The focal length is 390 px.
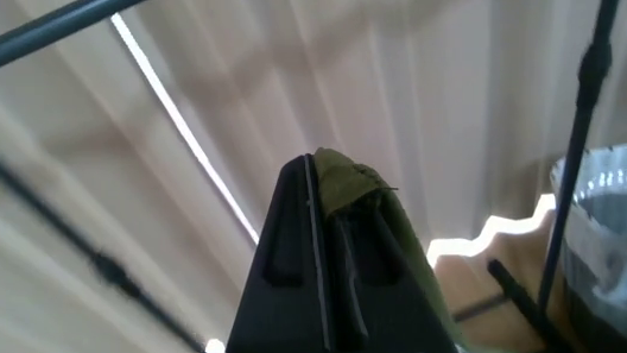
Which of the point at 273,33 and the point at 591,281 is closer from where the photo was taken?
the point at 273,33

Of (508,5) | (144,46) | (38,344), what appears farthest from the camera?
(38,344)

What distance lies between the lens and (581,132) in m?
0.63

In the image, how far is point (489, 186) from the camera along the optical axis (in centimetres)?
108.1

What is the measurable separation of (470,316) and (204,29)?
39.96 inches

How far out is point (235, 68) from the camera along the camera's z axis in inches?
27.05

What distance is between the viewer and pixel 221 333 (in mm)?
1165

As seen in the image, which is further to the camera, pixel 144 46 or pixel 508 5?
pixel 508 5

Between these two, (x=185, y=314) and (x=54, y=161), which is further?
(x=185, y=314)

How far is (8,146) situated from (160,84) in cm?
29.4

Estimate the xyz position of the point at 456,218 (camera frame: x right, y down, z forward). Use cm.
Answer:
(41.0, 12.1, 114.7)

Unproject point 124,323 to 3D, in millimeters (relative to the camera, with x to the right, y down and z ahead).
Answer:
(-541, 420, 1048)

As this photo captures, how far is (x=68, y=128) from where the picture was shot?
0.65 m

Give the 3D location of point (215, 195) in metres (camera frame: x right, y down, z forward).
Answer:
(-0.217, 0.042, 0.830)

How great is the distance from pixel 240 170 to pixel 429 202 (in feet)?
1.79

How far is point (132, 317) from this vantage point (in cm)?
103.8

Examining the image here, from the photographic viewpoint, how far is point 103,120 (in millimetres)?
677

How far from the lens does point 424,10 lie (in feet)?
2.39

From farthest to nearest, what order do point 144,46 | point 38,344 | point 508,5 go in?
point 38,344
point 508,5
point 144,46

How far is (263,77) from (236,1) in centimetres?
13.8

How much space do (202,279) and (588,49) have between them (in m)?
0.92

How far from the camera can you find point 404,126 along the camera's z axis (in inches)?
34.50

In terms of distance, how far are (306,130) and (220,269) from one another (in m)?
0.47
